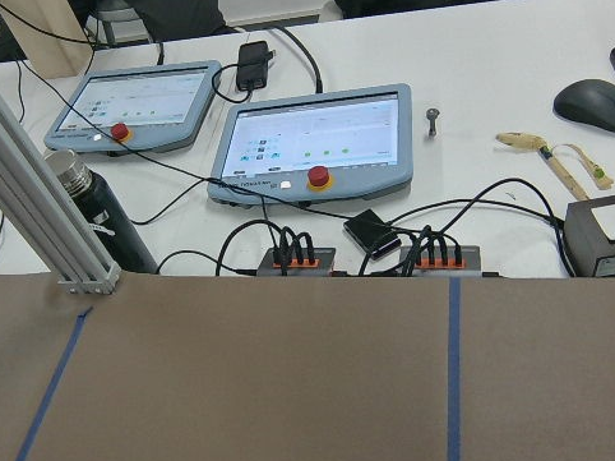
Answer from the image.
i need the depth for the spot at (241, 36)
Round it.
47 inches
Can you tell how far the spot at (96, 451) is from the camera? Round it.
21 inches
Answer this for the image: the spot at (24, 345) closer to the camera than the spot at (185, 37)? Return a boolean.
True
Say whether the spot at (530, 110) is located less than 20 inches from the camera that shot this. Return a boolean.
False
Going by depth from the camera, is the spot at (65, 262) the nearer one relative to the spot at (536, 64)? Return a boolean.
True
need distance the spot at (65, 262) to the spot at (536, 64)
Round it.
30 inches
